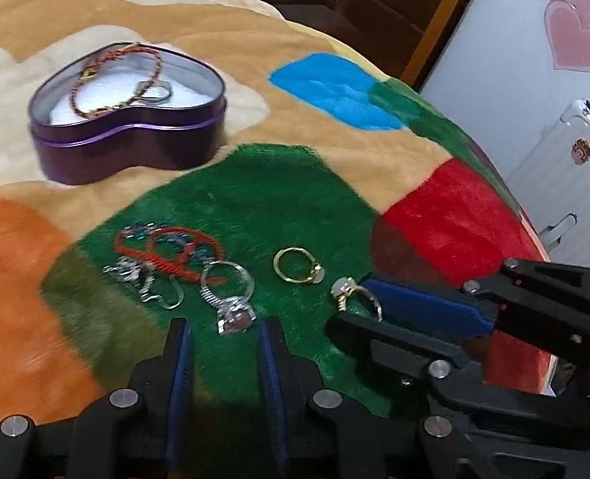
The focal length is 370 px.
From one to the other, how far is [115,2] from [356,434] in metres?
0.337

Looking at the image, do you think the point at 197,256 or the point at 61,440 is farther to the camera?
the point at 197,256

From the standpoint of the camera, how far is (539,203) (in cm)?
76.1

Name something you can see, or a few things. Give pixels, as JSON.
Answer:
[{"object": "braided bracelet", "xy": [120, 79]}, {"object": "silver ring", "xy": [158, 92]}]

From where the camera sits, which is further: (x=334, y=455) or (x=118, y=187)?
(x=118, y=187)

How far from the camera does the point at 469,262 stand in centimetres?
19.0

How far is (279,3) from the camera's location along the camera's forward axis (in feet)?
5.826

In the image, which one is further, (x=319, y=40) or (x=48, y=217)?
(x=319, y=40)

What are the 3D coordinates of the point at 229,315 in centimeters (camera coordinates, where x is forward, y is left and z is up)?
(13.1, 2.4, -2.8)

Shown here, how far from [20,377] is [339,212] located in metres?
0.154

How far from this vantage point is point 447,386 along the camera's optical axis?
0.099 metres

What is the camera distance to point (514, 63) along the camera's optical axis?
85.9 cm

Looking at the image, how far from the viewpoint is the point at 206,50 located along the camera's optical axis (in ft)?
0.804

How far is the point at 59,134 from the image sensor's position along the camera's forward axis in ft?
0.423

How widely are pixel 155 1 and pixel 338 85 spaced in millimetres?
183

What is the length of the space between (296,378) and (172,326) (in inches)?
1.70

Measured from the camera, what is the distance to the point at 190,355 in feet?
0.327

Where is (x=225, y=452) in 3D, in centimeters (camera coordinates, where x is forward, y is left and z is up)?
(10.3, 2.0, -6.9)
